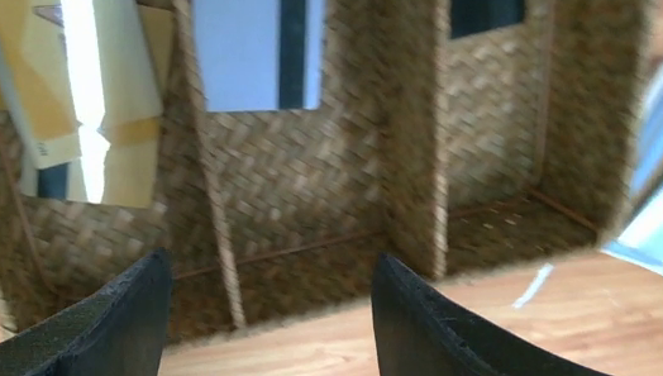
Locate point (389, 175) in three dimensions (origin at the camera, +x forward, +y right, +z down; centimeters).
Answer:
(26.1, 2.6, -0.6)

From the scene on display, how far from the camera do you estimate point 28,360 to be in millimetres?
74

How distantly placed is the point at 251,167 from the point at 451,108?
10.1 cm

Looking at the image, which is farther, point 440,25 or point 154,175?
point 154,175

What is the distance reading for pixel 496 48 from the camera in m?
0.267

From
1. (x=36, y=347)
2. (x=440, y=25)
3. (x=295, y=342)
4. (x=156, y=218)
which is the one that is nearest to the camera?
(x=36, y=347)

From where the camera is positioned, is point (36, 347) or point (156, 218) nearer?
point (36, 347)

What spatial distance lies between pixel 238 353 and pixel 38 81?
167mm

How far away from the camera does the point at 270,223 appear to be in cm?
26.3

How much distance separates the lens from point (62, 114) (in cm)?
21.3

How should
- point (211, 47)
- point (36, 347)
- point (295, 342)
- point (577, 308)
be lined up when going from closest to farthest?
point (36, 347) → point (211, 47) → point (295, 342) → point (577, 308)

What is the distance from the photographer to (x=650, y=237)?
12.63 inches

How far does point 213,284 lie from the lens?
0.810 ft

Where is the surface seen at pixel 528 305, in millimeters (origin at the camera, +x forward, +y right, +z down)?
(335, 115, 70)

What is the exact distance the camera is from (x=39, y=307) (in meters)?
0.218

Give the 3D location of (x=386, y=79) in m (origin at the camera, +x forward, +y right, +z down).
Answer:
(0.243, 0.023, -0.047)

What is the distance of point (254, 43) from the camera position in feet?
0.748

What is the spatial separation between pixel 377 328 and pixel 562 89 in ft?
0.586

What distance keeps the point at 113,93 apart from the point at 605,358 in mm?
347

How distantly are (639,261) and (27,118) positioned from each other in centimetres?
33.2

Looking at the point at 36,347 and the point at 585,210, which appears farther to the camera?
the point at 585,210

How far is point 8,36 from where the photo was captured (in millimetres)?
198

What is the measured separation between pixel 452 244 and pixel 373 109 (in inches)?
2.85
